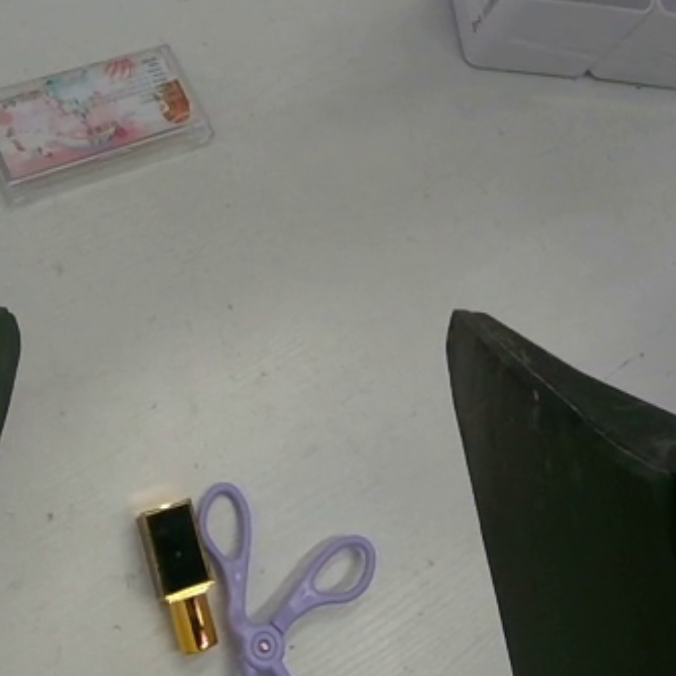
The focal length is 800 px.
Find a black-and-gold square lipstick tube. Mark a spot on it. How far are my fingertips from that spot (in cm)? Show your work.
Where the fingertips would meet: pixel (228, 329), depth: about 14.9 cm
Black-and-gold square lipstick tube: pixel (172, 539), depth: about 33.9 cm
Ahead = object depth - fingertip depth = 33.9 - 14.9 = 19.0 cm
Right of the fingertips: about -3.1 cm
Down from the fingertips: about 11.2 cm
Distance = sqrt(ahead^2 + right^2 + down^2) = sqrt(19.0^2 + (-3.1)^2 + 11.2^2) = 22.3 cm
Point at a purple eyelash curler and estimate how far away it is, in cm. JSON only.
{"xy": [261, 640], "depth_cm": 33.4}
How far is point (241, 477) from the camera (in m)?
0.378
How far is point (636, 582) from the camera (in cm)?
7.6
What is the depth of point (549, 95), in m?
0.531
